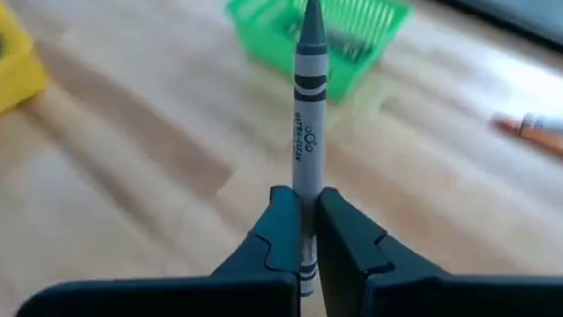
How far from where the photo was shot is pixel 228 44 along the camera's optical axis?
0.40 metres

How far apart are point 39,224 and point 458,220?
34.4cm

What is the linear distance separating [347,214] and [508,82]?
369 millimetres

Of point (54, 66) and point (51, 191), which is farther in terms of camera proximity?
point (54, 66)

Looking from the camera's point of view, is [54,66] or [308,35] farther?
[54,66]

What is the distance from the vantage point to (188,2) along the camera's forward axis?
1.421ft

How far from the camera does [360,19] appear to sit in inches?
14.94

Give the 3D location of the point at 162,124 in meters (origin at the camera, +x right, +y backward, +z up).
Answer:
(-0.115, -0.344, 0.033)

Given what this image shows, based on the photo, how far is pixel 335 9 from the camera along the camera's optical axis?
389 mm

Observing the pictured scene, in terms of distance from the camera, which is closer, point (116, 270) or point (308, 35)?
point (308, 35)

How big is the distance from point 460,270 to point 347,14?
0.27m

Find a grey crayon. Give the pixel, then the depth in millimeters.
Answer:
[305,87], 86 millimeters

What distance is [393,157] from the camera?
1.068 feet

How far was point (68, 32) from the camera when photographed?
409 mm

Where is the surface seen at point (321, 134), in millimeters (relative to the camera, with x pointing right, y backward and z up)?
(10, -92, 6)

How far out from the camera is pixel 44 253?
284mm

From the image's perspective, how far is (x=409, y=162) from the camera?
0.32 m

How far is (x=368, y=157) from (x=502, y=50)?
21.3 cm
